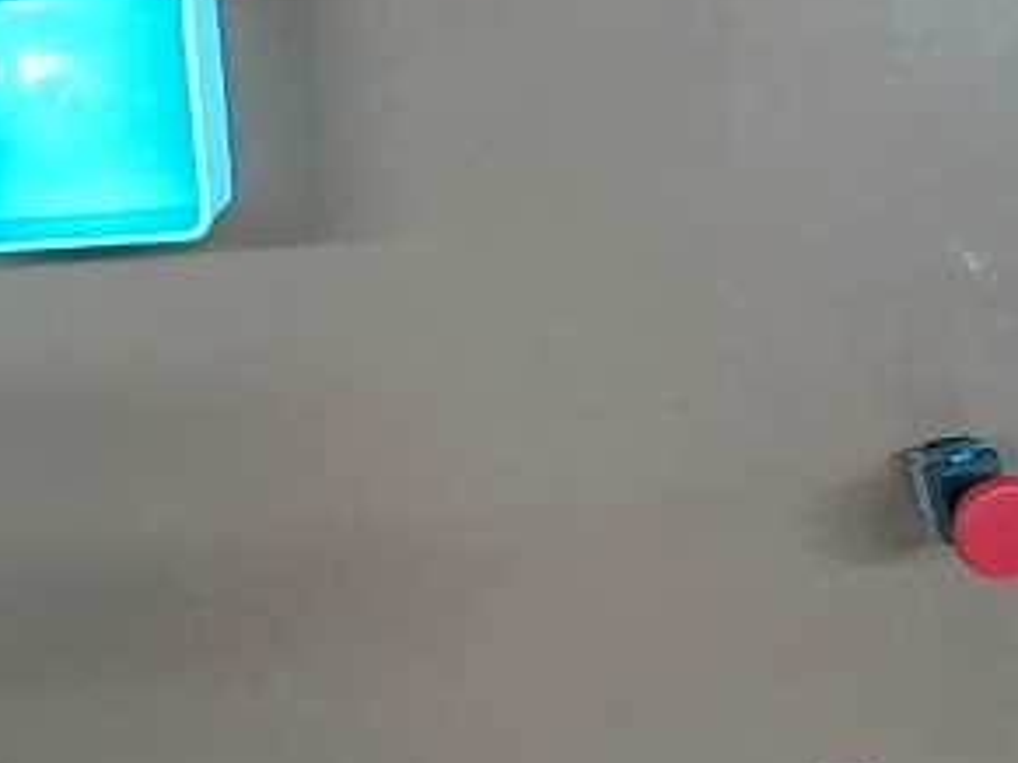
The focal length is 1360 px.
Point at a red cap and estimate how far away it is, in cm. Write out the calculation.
Pixel: (1002, 523)
Endpoints: (1005, 477), (1005, 579)
Size in pixels = 579 − 477 = 102 px
Actual size ≈ 3.7 cm
Depth = focal length × actual size ÷ size in pixels = 1360 × 3.7 ÷ 102 = 49.3 cm
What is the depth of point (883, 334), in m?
0.559
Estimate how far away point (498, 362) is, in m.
0.564
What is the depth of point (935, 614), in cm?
57.2
